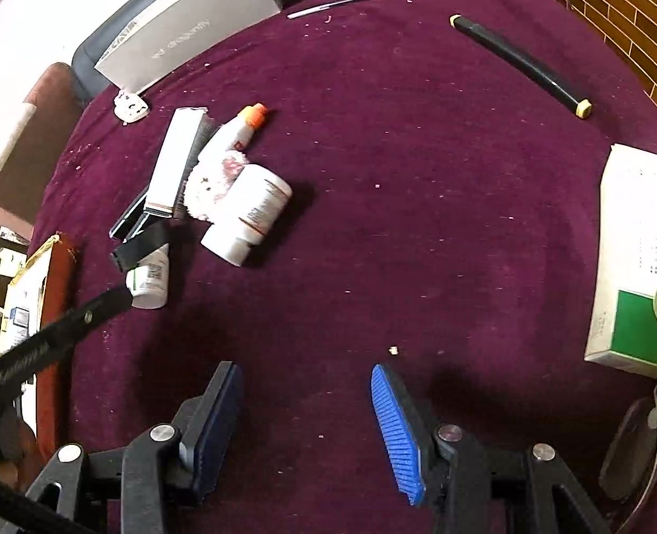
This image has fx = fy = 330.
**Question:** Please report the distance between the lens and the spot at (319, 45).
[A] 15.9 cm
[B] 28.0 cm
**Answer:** [B]

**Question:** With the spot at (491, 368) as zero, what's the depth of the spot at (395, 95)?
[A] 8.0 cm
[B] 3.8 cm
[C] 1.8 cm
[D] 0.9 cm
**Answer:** [A]

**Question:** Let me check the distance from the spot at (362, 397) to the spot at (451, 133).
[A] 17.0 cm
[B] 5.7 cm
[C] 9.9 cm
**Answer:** [A]

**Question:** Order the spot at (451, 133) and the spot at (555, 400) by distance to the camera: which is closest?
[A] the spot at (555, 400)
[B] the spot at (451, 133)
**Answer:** [A]

